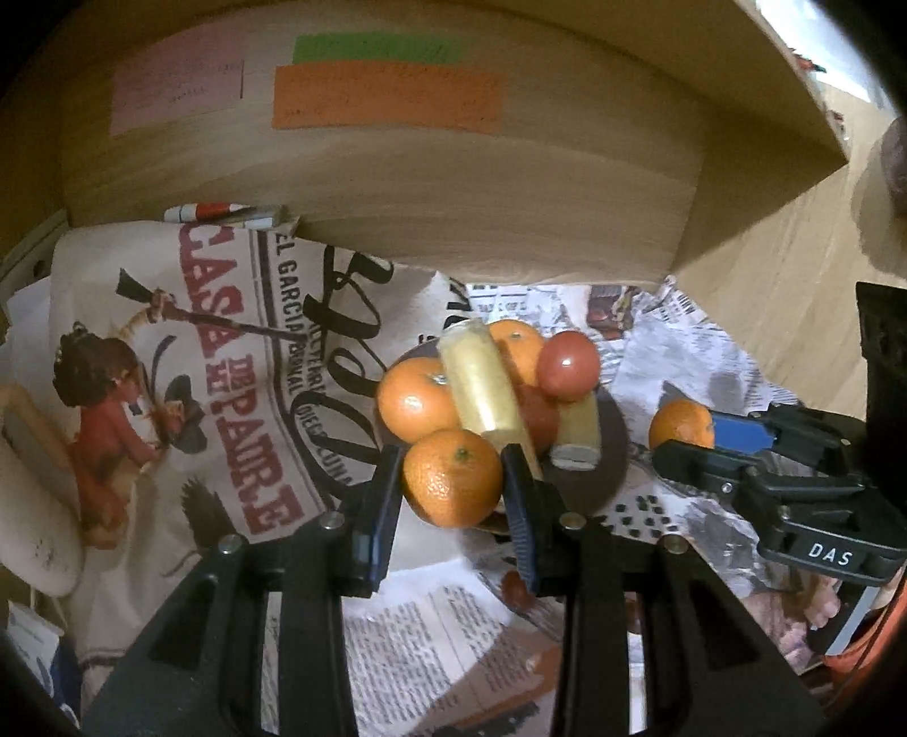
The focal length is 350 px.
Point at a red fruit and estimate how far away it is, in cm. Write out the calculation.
Location: (568, 369)
Endpoints: (568, 331), (568, 401)
Size in the image = 401 - 331 = 70 px
Physical size ≈ 4.7 cm
Depth = focal length · physical size / size in the image = 350 · 4.7 / 70 = 23.5 cm
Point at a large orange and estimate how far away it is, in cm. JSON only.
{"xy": [452, 471], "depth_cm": 9.9}
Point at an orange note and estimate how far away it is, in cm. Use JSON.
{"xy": [319, 93], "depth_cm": 20.9}
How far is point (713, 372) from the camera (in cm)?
37.2
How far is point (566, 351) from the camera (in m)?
0.216
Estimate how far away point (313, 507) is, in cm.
19.3
